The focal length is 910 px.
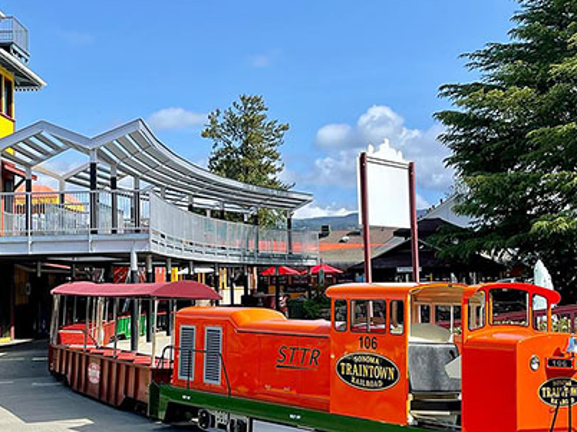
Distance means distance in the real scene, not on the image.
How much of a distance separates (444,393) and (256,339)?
3504mm

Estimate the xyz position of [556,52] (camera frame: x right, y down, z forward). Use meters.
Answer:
(6.08, -3.73, 21.13)

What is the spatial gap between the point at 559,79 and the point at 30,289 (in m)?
24.9

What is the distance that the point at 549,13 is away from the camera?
72.1 ft

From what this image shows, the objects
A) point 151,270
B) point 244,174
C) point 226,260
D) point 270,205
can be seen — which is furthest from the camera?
point 244,174

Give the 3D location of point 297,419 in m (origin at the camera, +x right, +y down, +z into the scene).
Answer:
(0.12, 2.74, 12.30)

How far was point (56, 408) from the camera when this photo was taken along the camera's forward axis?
17.3 m

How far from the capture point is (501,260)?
2170 centimetres

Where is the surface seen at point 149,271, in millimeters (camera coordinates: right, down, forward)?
(-3968, 1605, 25897)

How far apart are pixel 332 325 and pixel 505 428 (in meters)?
2.89

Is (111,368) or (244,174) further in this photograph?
(244,174)

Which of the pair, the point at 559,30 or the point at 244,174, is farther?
the point at 244,174

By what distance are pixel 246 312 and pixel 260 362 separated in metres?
1.12

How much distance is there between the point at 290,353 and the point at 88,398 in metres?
7.52

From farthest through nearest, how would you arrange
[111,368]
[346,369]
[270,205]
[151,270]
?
[270,205] > [151,270] > [111,368] > [346,369]

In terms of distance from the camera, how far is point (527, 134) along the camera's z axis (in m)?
19.5

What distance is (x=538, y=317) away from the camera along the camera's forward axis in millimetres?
10872

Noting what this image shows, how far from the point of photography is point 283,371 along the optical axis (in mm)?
13015

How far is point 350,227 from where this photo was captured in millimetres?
80237

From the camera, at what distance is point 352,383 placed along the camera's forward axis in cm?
1144

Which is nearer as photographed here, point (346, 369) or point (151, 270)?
point (346, 369)

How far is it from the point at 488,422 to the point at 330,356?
267cm

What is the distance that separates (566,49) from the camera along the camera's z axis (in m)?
21.0
